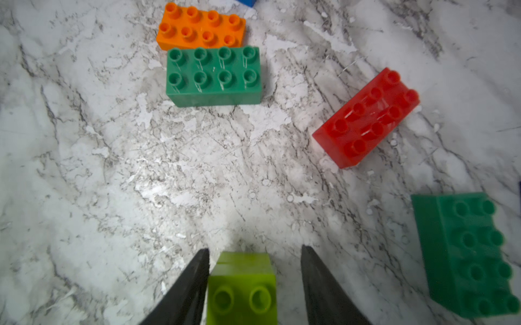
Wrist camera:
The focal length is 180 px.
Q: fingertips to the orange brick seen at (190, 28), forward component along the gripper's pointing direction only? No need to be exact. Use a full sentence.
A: Looking down the gripper's axis, the fingertips are behind the orange brick seen at (190, 28) by 0.10 meters.
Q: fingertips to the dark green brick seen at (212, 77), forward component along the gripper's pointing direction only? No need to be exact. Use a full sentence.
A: Looking down the gripper's axis, the fingertips are behind the dark green brick seen at (212, 77) by 0.07 meters.
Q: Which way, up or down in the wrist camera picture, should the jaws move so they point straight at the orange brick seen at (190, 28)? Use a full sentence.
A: Seen from the hand camera, aiming at the orange brick seen at (190, 28) calls for a shift up.
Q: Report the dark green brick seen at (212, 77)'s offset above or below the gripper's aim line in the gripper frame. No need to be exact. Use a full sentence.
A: In the gripper's frame, the dark green brick seen at (212, 77) sits relative to its pointing line, up or down, at 0.08 meters up.
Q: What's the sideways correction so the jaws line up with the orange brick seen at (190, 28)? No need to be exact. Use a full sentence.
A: Measured left/right from the fingertips, the orange brick seen at (190, 28) sits 0.05 meters to the left.
